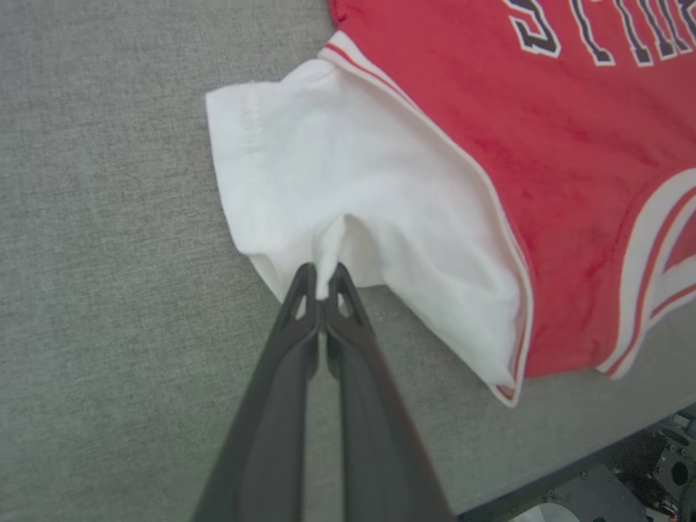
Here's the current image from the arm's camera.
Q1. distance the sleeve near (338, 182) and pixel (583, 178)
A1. 0.112 m.

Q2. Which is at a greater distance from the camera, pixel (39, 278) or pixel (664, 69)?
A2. Pixel (664, 69).

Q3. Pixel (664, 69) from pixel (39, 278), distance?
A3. 0.297 m.

